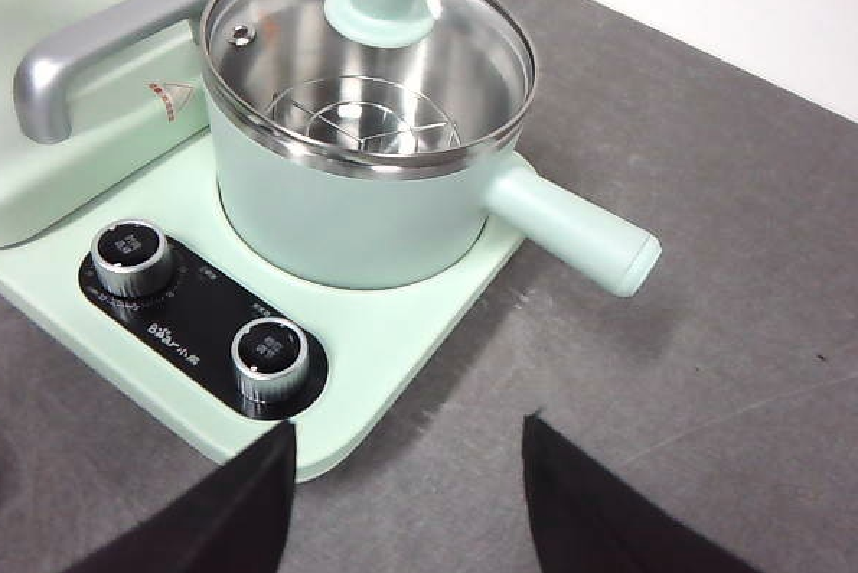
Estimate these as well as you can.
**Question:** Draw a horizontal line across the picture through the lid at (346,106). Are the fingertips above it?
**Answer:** No.

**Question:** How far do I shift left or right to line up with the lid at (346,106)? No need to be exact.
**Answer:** About 34 millimeters left, I think.

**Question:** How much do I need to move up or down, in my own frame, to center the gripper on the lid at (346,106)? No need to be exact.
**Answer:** Approximately 33 millimeters up.

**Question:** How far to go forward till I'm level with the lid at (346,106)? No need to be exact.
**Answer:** 268 millimeters more.

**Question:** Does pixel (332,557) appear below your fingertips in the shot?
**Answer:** Yes.

